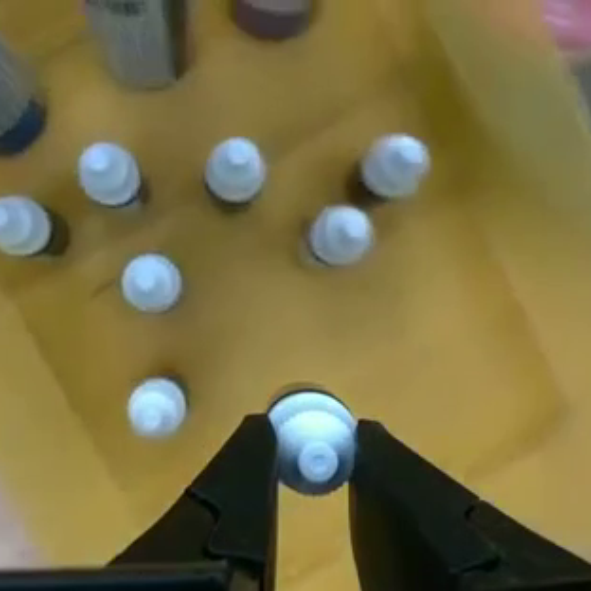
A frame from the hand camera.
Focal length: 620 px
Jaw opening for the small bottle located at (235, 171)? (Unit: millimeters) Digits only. 18
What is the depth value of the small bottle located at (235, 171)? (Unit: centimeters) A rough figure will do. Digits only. 18
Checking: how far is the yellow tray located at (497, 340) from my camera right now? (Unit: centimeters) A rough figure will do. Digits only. 23
